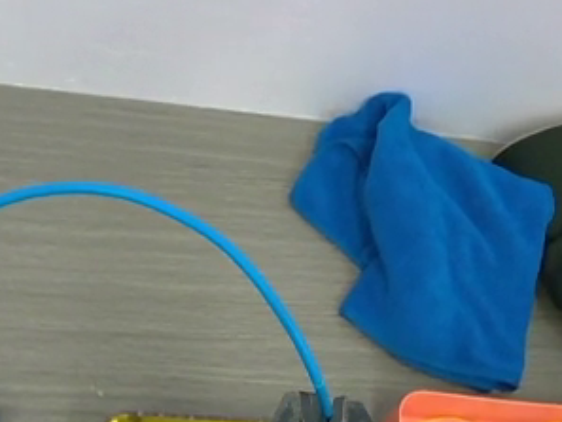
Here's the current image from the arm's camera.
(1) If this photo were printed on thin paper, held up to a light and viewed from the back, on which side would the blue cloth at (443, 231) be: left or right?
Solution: Left.
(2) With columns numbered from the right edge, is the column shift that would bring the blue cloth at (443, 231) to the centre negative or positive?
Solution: Positive.
